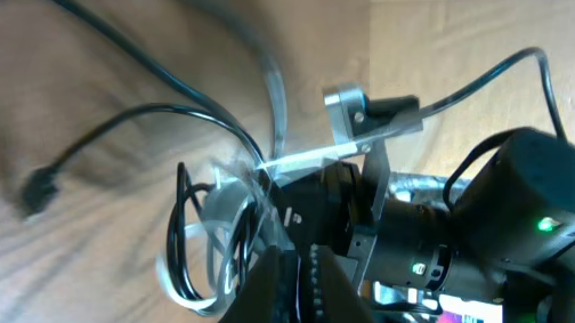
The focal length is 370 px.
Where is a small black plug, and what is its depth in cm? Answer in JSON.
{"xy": [39, 193], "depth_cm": 20.7}
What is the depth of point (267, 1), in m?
0.417
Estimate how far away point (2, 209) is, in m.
0.191
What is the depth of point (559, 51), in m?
0.732
